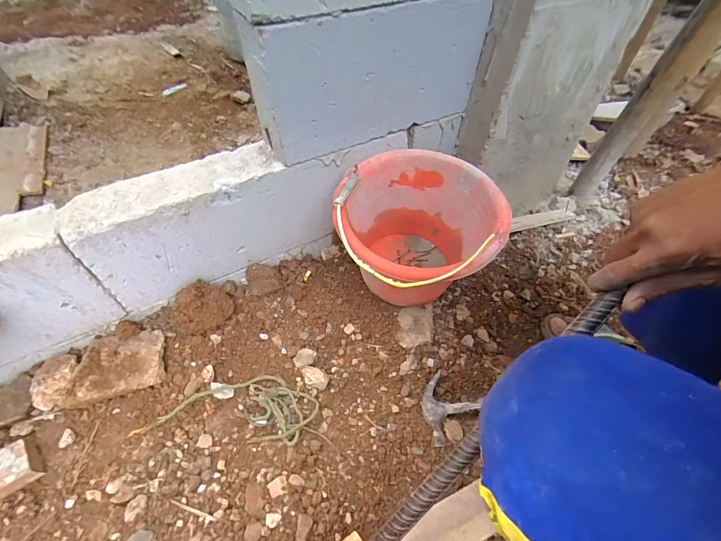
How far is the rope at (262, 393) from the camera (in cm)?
55.8
